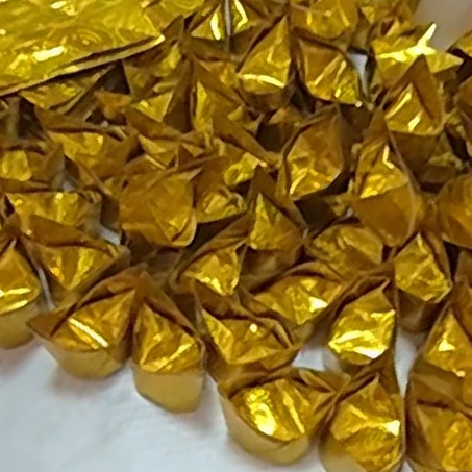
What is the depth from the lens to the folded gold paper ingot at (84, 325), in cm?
38.4
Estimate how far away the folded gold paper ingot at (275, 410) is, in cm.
36.4
